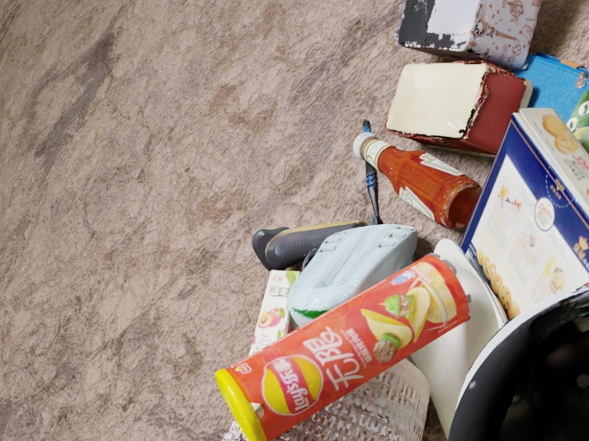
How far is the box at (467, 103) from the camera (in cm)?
80.9
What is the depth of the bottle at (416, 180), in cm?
86.1
